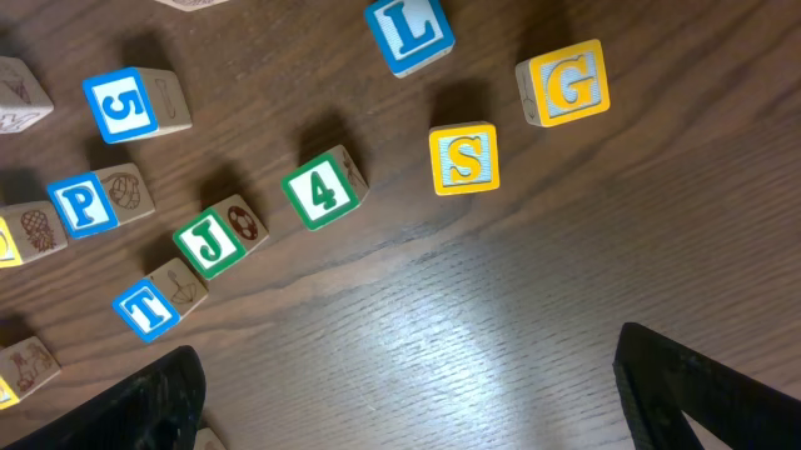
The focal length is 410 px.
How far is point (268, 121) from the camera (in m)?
0.217
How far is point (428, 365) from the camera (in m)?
0.253
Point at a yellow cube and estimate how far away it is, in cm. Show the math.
Location: (563, 85)
Edges: (555, 51), (573, 118)
Apparent size = √((573 − 555)² + (118 − 51)²) = 69 px
Actual size ≈ 2.9 cm
Depth = focal length × actual size / apparent size = 410 × 2.9 / 69 = 17.2 cm
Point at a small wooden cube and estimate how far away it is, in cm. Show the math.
Location: (26, 105)
Edges: (26, 66), (26, 128)
Apparent size = 128 − 66 = 62 px
Actual size ≈ 3.3 cm
Depth = focal length × actual size / apparent size = 410 × 3.3 / 62 = 21.8 cm
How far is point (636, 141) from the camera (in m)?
0.206
